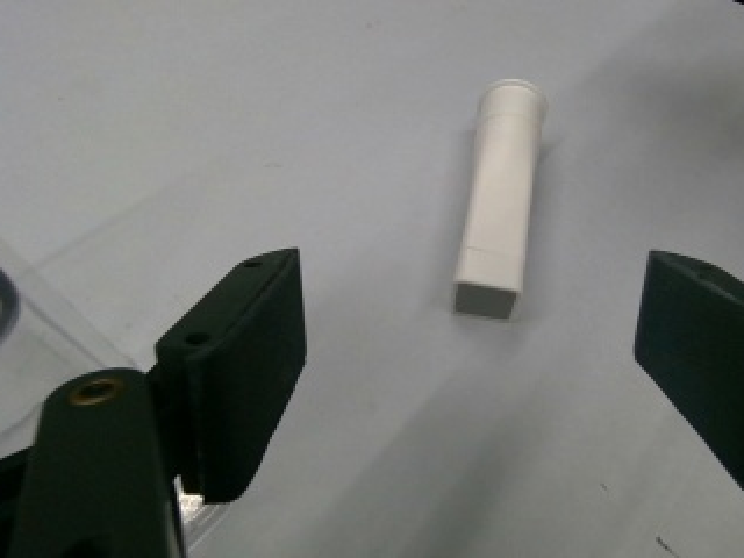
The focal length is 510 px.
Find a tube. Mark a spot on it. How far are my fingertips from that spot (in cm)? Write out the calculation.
Where the fingertips would meet: at (484, 288), depth ≈ 11.2 cm
Tube: at (498, 222), depth ≈ 15.6 cm
Forward = object depth - fingertip depth = 15.6 - 11.2 = 4.4 cm
Right of the fingertips ≈ 0.8 cm
Down from the fingertips ≈ -2.0 cm
Straight-line distance = √(forward² + right² + down²) = √(4.4² + 0.8² + (-2.0)²) = 4.9 cm
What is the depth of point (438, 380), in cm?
14.7
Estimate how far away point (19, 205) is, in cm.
17.4
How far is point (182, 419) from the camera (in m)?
0.071
